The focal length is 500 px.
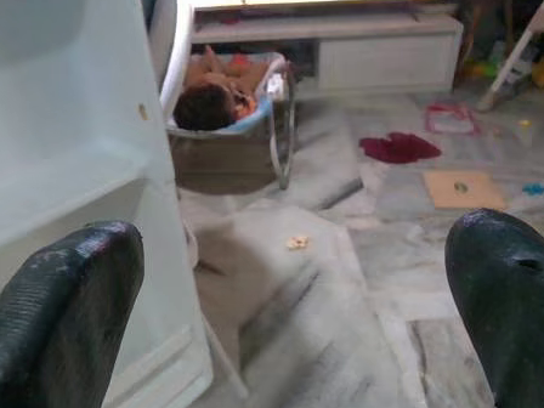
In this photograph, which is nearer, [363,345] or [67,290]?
[67,290]

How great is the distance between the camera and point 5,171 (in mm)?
420

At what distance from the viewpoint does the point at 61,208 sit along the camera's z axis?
0.417 m

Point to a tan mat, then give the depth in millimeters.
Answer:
(462, 188), 1529 millimeters

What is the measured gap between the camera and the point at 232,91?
56.46 inches

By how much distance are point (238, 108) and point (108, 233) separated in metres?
1.379

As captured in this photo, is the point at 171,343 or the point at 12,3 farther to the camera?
the point at 171,343

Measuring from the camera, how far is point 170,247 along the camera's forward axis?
543 mm

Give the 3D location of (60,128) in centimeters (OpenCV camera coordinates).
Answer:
(-19.0, -6.8, 44.2)

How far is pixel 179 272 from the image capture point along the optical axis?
1.855 feet

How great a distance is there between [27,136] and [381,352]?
0.844m

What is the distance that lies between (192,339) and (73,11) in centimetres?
40.4

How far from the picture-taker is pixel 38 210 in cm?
41.3

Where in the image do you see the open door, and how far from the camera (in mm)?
(5, 168), 419 mm

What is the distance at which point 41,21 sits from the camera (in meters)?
0.392

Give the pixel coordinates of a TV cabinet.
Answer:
(357,52)

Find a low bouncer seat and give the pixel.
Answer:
(258, 115)

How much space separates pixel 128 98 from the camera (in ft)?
1.454

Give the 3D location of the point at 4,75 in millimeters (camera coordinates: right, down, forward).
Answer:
(-213, -102, 392)

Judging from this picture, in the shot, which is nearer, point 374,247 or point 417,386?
point 417,386

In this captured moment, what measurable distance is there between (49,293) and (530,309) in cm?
6.8
